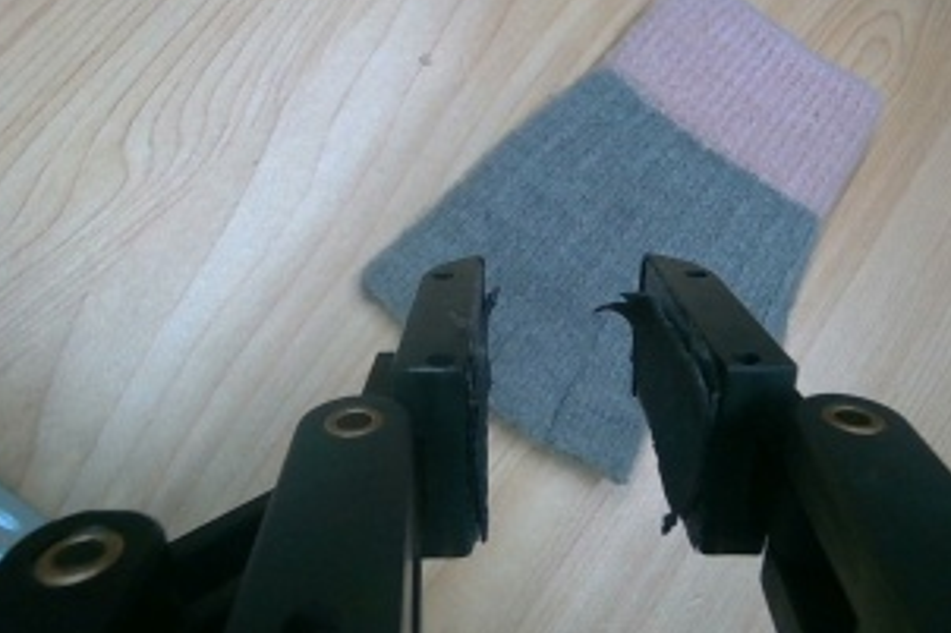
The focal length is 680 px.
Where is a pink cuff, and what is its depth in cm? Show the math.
Pixel: (773, 108)
Endpoints: (644, 17), (856, 163)
Size in the image = sqrt((856 - 644)**2 + (163 - 17)**2) = 257 px
Real size ~ 8.7 cm
Distance from the camera = focal length * real size / size in the image = 680 * 8.7 / 257 = 23.0 cm
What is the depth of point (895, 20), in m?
0.248
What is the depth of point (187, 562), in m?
0.069
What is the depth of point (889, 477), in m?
0.065
